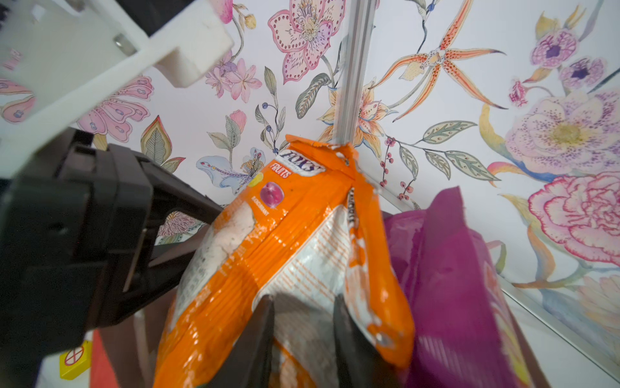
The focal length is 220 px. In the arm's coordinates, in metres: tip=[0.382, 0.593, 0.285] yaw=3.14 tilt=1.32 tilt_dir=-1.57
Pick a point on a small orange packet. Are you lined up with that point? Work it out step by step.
Small orange packet: at (295, 244)
Spot straight below the gripper: (304, 310)
Gap right in the picture ≈ -0.004 m
Gap up in the picture ≈ 0.018 m
Picture right, in the arm's axes = (cos(yaw), sin(yaw)) = (cos(3.14), sin(3.14)) = (-1.000, 0.002)
Picture up, in the arm's axes = (-sin(yaw), cos(yaw)) = (-0.002, -1.000)
Move = gap right × picture right + gap up × picture up = -0.004 × (-1.000, 0.002) + 0.018 × (-0.002, -1.000) = (0.004, -0.018) m
Target = tip + move = (0.382, 0.593) + (0.004, -0.018) = (0.386, 0.575) m
Distance to move = √(0.004² + (-0.018)²) = 0.018 m
Lined up (within 0.02 m)? 0.018 < 0.02, so yes
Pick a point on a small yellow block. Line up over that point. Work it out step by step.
Small yellow block: at (76, 359)
Spot straight below the gripper: (304, 310)
Gap right in the picture ≈ -0.301 m
Gap up in the picture ≈ 0.036 m, ignoring height (the point only appears below the landing spot because of the viewpoint)
Picture right, in the arm's axes = (cos(yaw), sin(yaw)) = (cos(3.14), sin(3.14)) = (-1.000, 0.002)
Picture up, in the arm's axes = (-sin(yaw), cos(yaw)) = (-0.002, -1.000)
Move = gap right × picture right + gap up × picture up = -0.301 × (-1.000, 0.002) + 0.036 × (-0.002, -1.000) = (0.301, -0.037) m
Target = tip + move = (0.382, 0.593) + (0.301, -0.037) = (0.683, 0.556) m
Distance to move = √(0.301² + (-0.037)²) = 0.303 m
Lined up to begin with (within 0.02 m)? 0.303 ≥ 0.02, so no
